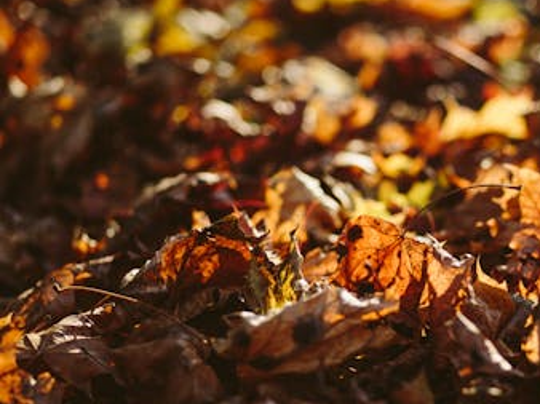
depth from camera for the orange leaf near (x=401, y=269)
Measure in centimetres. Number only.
67.5
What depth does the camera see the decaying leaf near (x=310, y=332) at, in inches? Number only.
24.4
